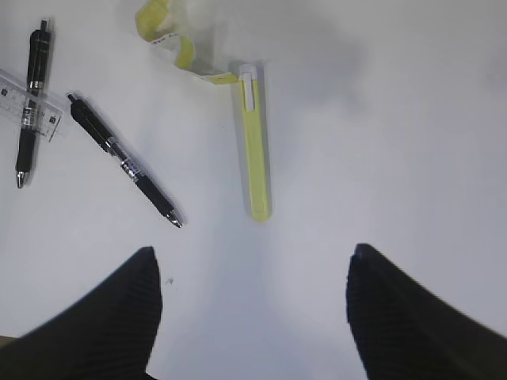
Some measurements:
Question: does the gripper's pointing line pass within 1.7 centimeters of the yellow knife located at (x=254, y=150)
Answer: No.

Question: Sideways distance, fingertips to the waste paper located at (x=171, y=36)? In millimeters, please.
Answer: 59 millimeters left.

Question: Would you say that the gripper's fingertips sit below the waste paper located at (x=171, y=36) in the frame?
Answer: Yes.

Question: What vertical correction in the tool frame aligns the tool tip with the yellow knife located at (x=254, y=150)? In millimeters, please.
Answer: 40 millimeters down.

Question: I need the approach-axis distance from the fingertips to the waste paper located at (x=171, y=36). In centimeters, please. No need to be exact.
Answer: ~23 centimeters.

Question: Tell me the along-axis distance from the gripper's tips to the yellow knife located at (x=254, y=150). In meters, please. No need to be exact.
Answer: ~0.20 meters.

